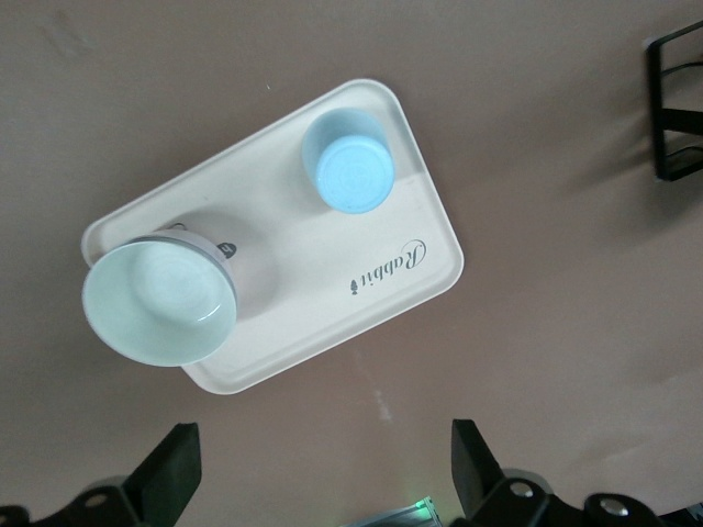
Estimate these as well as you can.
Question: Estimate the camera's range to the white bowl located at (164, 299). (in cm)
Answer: 39.4 centimeters or so.

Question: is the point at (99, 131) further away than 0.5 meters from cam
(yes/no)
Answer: no

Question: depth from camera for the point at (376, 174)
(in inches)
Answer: Roughly 11.7 inches.

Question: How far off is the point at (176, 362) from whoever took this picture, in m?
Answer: Somewhere near 0.378 meters.

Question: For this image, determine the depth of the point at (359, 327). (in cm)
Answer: I'd say 45.1 centimeters.

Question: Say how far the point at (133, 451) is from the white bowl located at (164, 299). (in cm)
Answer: 22.4 centimeters

